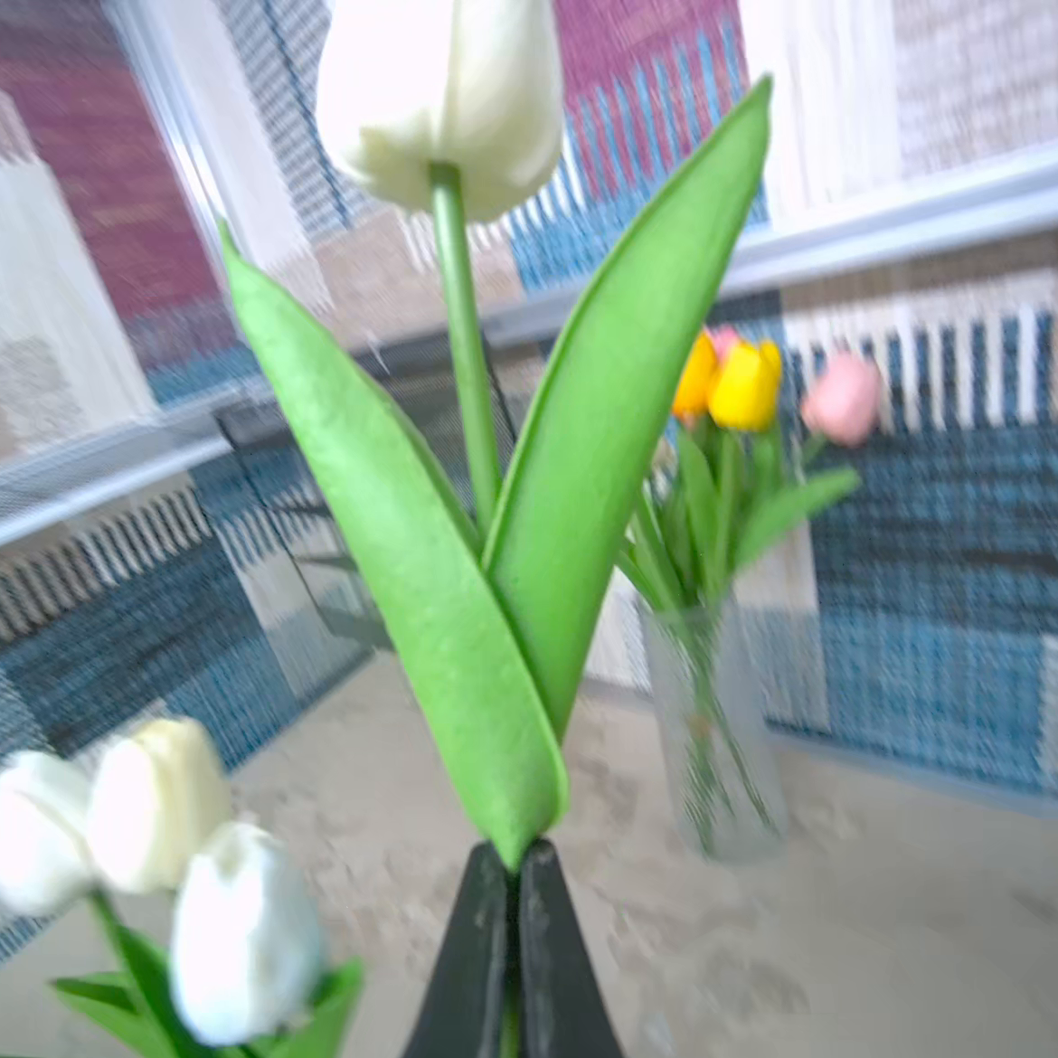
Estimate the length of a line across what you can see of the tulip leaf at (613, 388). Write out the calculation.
Actual span: about 1.8 cm
Edges: (549, 366), (668, 408)
Span in the image = sqrt((668 - 549)^2 + (408 - 366)^2) = 126 px
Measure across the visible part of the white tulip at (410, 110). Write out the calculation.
Actual span: about 3.7 cm
Edges: (316, 110), (562, 110)
Span in the image = 562 - 316 = 246 px
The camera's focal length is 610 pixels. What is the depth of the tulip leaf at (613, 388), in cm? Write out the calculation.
Depth = focal length * actual span / span in the image = 610 * 1.8 / 126 = 8.7 cm
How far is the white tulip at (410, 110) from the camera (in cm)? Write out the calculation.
Depth = focal length * actual span / span in the image = 610 * 3.7 / 246 = 9.2 cm
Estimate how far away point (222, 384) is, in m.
0.789
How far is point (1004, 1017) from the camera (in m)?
0.330
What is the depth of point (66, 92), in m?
0.654
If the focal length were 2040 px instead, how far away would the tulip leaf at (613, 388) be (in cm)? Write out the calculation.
Depth = focal length * actual span / span in the image = 2040 * 1.8 / 126 = 29.1 cm
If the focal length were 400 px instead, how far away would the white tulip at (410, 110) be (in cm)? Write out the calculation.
Depth = focal length * actual span / span in the image = 400 * 3.7 / 246 = 6.0 cm
